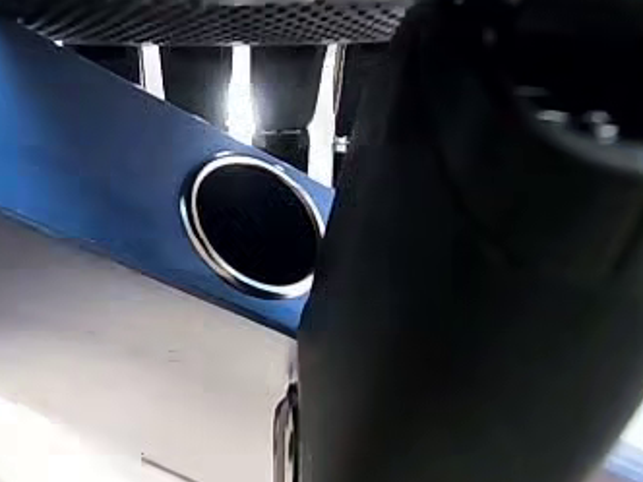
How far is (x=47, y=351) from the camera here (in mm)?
122

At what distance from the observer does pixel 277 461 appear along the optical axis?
0.091 metres

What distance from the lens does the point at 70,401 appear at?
0.148m

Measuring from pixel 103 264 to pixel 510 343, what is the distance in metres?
0.059

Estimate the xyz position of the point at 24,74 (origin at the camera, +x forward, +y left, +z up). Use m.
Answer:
(0.085, 0.047, 0.026)

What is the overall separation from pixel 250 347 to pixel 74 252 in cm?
3.3

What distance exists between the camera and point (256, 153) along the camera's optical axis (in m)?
0.098

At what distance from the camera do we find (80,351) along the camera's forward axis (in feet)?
0.387

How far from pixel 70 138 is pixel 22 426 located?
0.144 m

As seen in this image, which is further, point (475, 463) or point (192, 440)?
point (192, 440)

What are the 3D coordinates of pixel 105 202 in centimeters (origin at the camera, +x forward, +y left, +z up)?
(8.5, 3.3, 0.6)

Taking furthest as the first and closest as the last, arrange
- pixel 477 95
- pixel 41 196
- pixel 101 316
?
1. pixel 101 316
2. pixel 41 196
3. pixel 477 95

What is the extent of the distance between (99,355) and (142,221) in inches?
1.77

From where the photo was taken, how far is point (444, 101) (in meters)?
0.050

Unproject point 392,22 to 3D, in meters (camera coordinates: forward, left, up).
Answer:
(0.077, -0.009, 0.029)

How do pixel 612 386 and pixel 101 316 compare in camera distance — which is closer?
pixel 612 386

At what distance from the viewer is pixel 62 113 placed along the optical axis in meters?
0.086

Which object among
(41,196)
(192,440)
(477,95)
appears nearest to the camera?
(477,95)

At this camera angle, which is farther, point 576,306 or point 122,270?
point 122,270

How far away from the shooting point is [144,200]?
0.289 feet

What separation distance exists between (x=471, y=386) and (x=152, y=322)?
0.198 ft

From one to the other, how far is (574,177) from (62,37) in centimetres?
7.7

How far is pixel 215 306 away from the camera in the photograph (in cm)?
8.9
